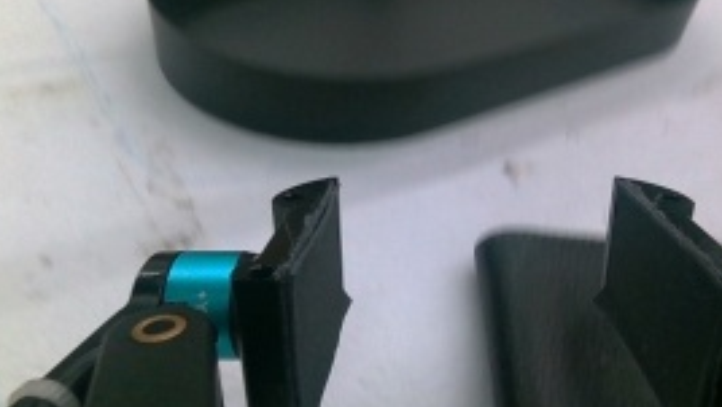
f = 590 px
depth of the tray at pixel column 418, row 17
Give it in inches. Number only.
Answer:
12
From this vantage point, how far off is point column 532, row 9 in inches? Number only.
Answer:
13
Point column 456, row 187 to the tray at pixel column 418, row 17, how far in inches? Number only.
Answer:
5
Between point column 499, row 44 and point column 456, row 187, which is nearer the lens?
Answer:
point column 456, row 187
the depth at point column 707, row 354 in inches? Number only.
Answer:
3
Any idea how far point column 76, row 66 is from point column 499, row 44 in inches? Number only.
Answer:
7
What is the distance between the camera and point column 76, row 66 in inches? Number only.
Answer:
10
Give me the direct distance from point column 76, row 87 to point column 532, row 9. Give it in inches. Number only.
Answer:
9
